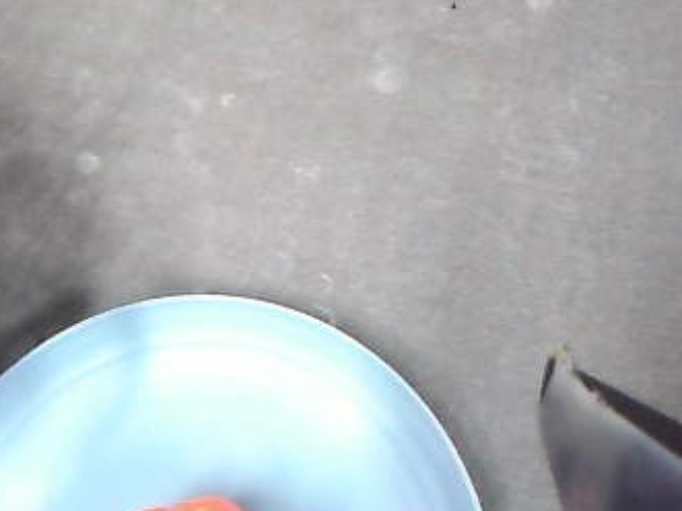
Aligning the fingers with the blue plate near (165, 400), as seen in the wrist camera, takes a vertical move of 129 millimetres down.
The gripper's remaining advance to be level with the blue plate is 192 millimetres.
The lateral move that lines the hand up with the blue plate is 21 millimetres left.
